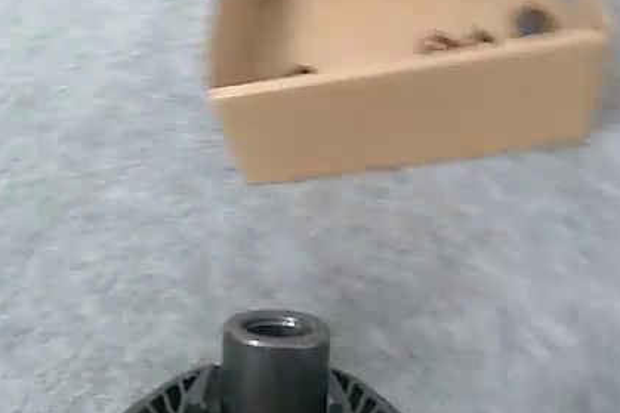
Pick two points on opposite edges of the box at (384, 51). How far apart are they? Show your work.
True size ~ 19.5 cm
Edge pixels: (210, 51), (604, 51)
Size in the image = 604 - 210 = 394 px
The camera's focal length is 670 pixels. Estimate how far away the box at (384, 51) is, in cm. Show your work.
Depth = focal length * true size / size in the image = 670 * 19.5 / 394 = 33.2 cm
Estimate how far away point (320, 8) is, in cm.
45.4
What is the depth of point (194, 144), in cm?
41.1
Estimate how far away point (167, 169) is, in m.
0.403
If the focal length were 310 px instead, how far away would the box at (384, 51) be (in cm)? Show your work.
Depth = focal length * true size / size in the image = 310 * 19.5 / 394 = 15.3 cm
